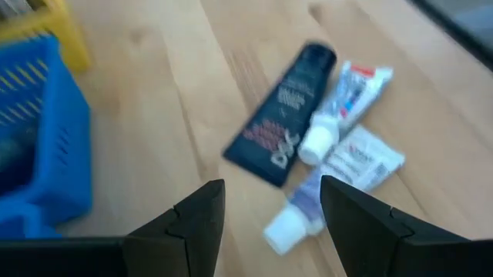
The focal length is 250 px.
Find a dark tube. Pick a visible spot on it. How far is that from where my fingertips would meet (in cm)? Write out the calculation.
Where the fingertips would meet: at (271, 184), depth ≈ 11.0 cm
Dark tube: at (260, 150), depth ≈ 16.4 cm
Ahead = object depth − fingertip depth = 16.4 − 11.0 = 5.4 cm
Right of the fingertips ≈ -0.2 cm
Down from the fingertips ≈ -1.3 cm
Total distance = √(ahead² + right² + down²) = √(5.4² + (-0.2)² + (-1.3)²) = 5.6 cm
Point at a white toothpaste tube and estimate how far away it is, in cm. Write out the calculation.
Pixel: (355, 93)
Edge pixels: (324, 100), (356, 120)
Size in the image = √((356 − 324)² + (120 − 100)²) = 38 px
Actual size ≈ 2.4 cm
Distance from the camera = focal length × actual size ÷ size in the image = 250 × 2.4 ÷ 38 = 15.8 cm
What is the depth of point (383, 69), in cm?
19.6
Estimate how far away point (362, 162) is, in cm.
15.0
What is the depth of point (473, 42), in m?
0.20
